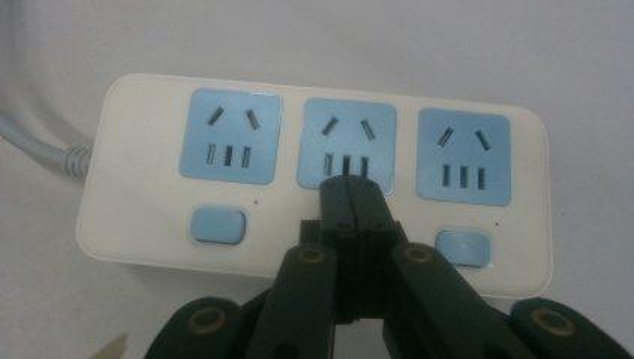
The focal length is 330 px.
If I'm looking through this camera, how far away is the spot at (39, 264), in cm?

13.7

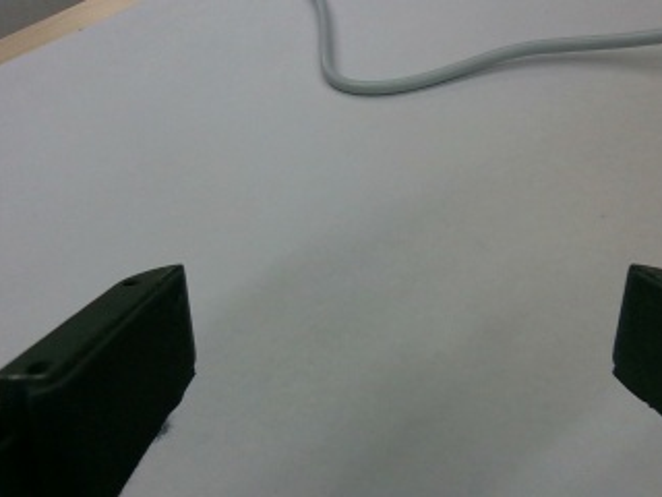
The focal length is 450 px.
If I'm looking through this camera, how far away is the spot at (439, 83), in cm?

24.5

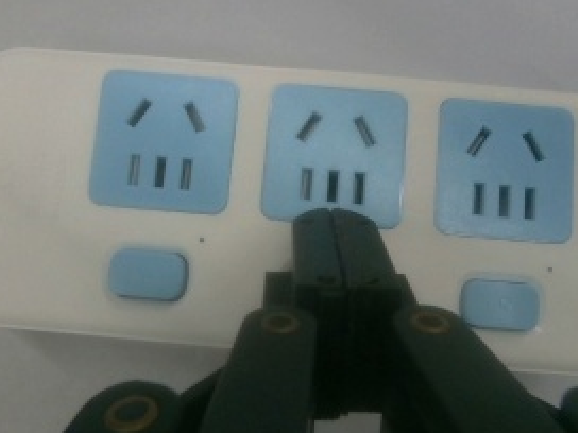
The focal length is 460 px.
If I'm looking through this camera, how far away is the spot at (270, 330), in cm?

6.9

